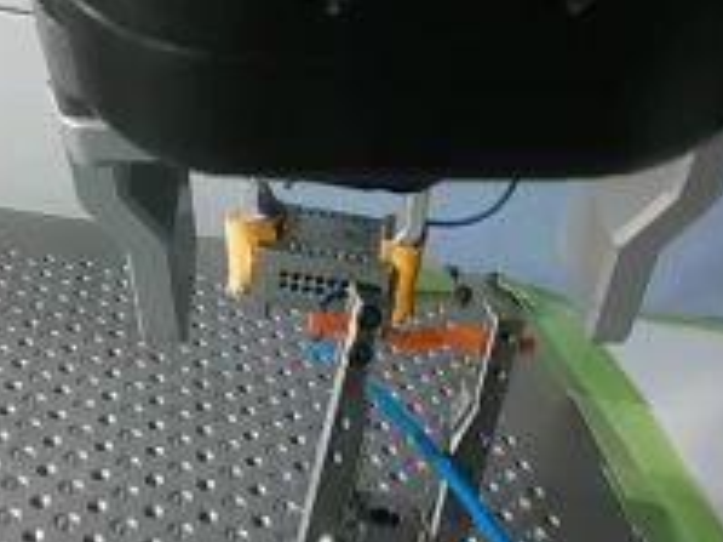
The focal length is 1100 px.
Looking through the camera, pixel column 296, row 278 is about 35 centimeters away.
From where the picture was taken, pixel column 38, row 529 is about 37 centimeters away.
As far as I can tell, the post at column 346, row 467 is 20 centimeters from the camera.
The depth of pixel column 455, row 234 is 76 centimeters.
The image puts pixel column 557, row 514 at a depth of 46 centimeters.
Looking through the camera, pixel column 259, row 463 is about 44 centimeters away.
The direct distance between the post at column 346, row 467 and pixel column 688, row 405 works out to 43 centimeters.
